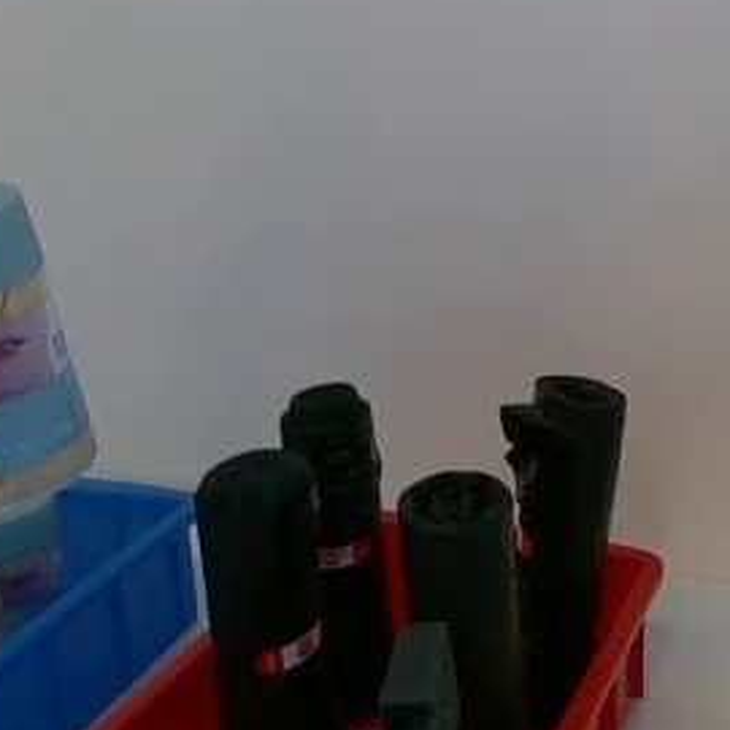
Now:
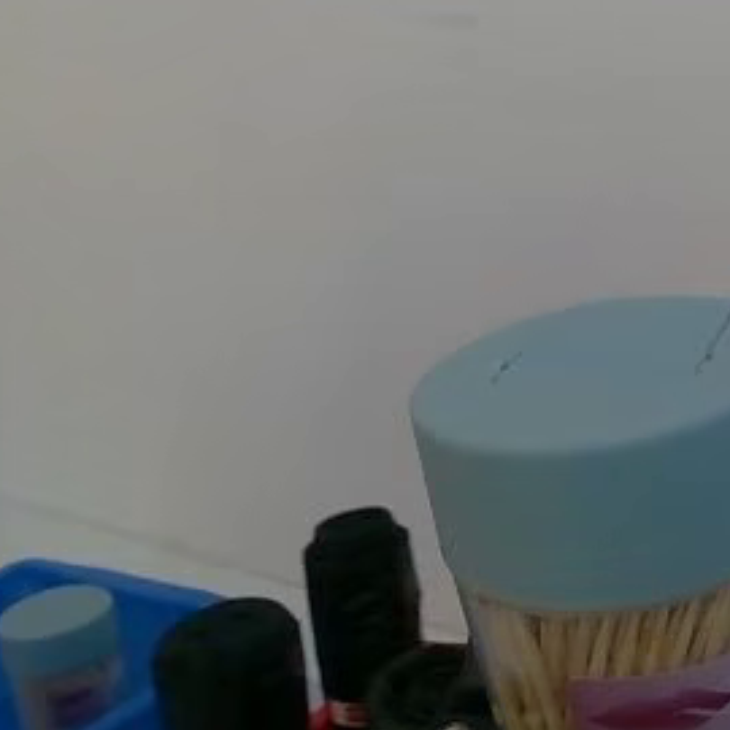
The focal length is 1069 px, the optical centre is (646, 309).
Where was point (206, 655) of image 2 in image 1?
[244, 493]
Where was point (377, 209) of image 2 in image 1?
[281, 126]
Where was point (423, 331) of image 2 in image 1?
[326, 239]
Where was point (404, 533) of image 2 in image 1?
[365, 406]
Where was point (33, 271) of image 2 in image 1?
out of view
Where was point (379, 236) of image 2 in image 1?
[283, 152]
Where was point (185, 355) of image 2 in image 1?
[65, 269]
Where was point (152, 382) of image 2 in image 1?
hidden
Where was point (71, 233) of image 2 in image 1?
out of view
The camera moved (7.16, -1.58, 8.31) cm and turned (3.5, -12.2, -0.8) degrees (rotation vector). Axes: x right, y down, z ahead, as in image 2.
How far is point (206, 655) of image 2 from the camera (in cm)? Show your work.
Same point in image 1: (244, 493)
Lens distortion: small
Without the rotation = (244, 493) rotated by (-3.5, 12.2, 0.8) degrees = (482, 545)
Shift in x = 482 - 206 = 276 px
Pixels from centre = 482 - 646 = -164 px
Depth = (focal length × move right - pixels from centre × move ahead) / shift = (1069 × 7.16 - (-164) × 8.31) / 276 = (7654.04 - (-1362.84)) / 276 = 9016.88 / 276 = 32.7 cm
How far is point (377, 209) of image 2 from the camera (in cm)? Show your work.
Same point in image 1: (281, 126)
Lens distortion: small
Without the rotation = (281, 126) rotated by (-3.5, 12.2, 0.8) degrees = (525, 197)
Shift in x = 525 - 377 = 148 px
Pixels from centre = 525 - 646 = -121 px
Depth = (focal length × move right - pixels from centre × move ahead) / shift = (1069 × 7.16 - (-121) × 8.31) / 148 = (7654.04 - (-1005.51)) / 148 = 8659.55 / 148 = 58.5 cm
